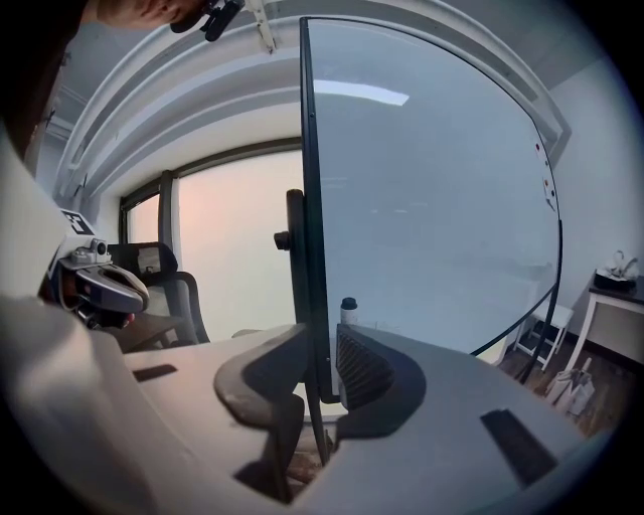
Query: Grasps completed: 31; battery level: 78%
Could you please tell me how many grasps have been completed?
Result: 31 grasps
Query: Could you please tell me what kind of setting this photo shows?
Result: An indoor room, like an office
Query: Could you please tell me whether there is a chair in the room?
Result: Yes, there is.
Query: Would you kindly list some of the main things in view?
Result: Whiteboard, office chair, window, white stool, table, gripper jaws
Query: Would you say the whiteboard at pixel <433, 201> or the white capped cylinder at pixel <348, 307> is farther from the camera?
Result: the whiteboard
